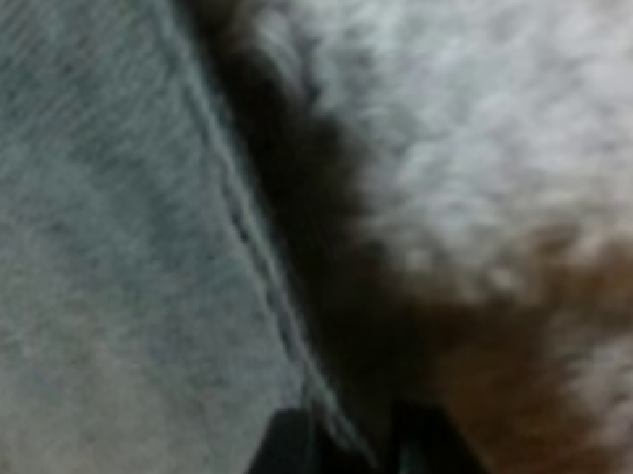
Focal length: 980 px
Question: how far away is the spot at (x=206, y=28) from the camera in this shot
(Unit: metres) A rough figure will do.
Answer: It's 0.11m away.

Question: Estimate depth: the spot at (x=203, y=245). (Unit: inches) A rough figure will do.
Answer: Around 5in.

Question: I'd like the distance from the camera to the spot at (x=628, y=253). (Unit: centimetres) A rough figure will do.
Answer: The spot at (x=628, y=253) sits about 9cm away.

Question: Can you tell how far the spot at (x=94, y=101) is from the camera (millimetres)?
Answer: The camera is 119mm from the spot at (x=94, y=101).

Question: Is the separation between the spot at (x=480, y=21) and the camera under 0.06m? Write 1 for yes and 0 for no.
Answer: 0

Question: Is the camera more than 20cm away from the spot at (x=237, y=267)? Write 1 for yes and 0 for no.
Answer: 0

